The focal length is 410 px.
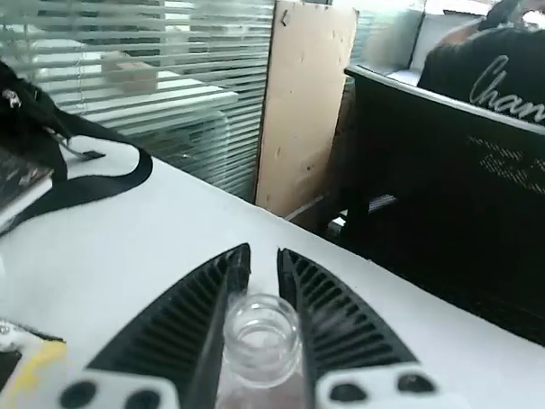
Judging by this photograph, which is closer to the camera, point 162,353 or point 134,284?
point 162,353

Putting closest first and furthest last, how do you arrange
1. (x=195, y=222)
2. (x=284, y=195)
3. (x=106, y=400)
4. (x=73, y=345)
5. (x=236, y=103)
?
(x=106, y=400) < (x=73, y=345) < (x=195, y=222) < (x=236, y=103) < (x=284, y=195)

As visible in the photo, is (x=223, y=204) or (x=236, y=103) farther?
(x=236, y=103)

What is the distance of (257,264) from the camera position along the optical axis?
0.480m

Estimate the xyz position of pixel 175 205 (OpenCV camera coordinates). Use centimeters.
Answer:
(-13.2, 0.2, 55.2)

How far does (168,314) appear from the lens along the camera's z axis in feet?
0.321

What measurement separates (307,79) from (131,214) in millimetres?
956

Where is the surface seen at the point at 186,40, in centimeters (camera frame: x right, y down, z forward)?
(-21.1, -40.5, 100.6)

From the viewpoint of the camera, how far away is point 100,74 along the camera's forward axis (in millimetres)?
872

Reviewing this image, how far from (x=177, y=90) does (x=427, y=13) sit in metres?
1.567

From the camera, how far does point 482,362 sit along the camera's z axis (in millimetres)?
419

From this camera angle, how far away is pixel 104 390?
7.5 centimetres

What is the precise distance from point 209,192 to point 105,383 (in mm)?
531

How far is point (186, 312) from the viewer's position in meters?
0.099

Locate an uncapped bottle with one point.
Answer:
(261, 341)

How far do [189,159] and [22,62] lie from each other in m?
0.487

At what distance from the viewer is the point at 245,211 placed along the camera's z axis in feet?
1.889

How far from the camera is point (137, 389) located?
7.6 centimetres
